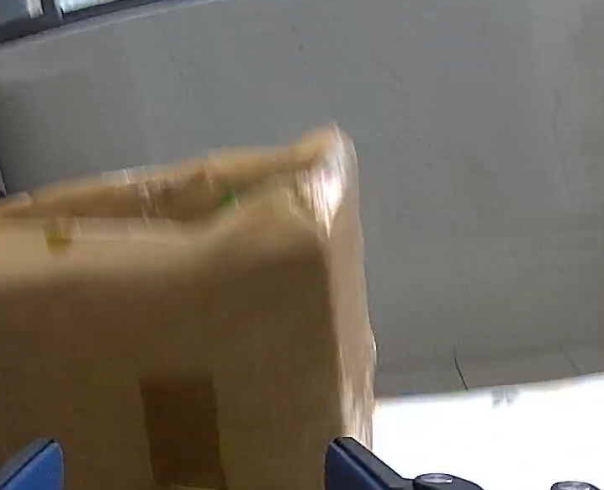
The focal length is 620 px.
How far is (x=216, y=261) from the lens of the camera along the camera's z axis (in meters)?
0.199

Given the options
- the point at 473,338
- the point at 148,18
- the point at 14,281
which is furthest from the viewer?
the point at 473,338

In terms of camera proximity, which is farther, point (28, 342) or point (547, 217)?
point (547, 217)

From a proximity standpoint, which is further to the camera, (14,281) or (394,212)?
(394,212)

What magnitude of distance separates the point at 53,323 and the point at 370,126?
1.317 m

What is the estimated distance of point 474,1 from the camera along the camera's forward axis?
1379 millimetres

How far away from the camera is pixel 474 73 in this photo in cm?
142.5

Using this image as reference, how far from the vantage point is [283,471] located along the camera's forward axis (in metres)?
0.221

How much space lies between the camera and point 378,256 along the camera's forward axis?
155.3 cm

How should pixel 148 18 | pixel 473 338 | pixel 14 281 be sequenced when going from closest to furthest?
pixel 14 281, pixel 148 18, pixel 473 338

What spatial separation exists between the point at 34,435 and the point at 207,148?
130.3 cm

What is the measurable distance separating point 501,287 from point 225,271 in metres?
1.476

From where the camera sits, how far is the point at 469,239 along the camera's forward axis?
5.035ft

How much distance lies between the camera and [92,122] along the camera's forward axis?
58.07 inches

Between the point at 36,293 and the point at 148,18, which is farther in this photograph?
the point at 148,18

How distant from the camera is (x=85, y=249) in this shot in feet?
0.657

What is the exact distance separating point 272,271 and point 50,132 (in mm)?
1454

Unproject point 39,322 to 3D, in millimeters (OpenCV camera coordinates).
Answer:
(-94, 27, 211)

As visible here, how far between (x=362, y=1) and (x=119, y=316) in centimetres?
134.0

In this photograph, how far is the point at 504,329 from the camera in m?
1.601

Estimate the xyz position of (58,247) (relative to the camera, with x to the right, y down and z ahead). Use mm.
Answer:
(-82, 0, 201)

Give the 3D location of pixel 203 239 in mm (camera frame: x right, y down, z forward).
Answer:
(-31, -2, 199)

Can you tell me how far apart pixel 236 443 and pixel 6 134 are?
150.9cm
